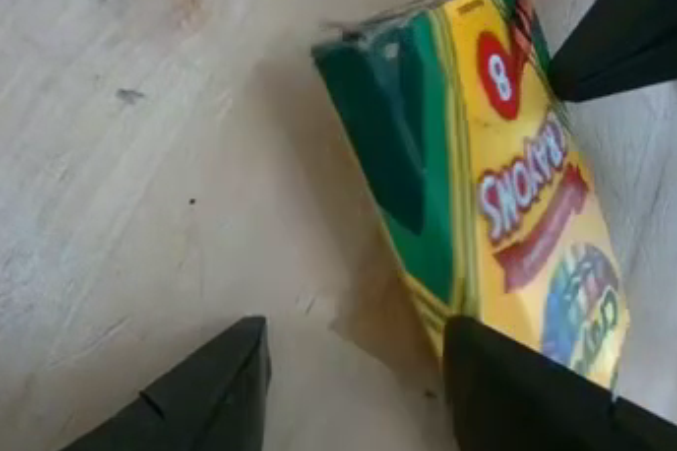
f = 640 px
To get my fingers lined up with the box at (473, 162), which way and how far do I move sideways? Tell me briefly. Probably 2.2 centimeters right.
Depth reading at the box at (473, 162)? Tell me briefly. I'd estimate 11.8 centimeters.
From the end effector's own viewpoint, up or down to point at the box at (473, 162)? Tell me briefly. Go up.
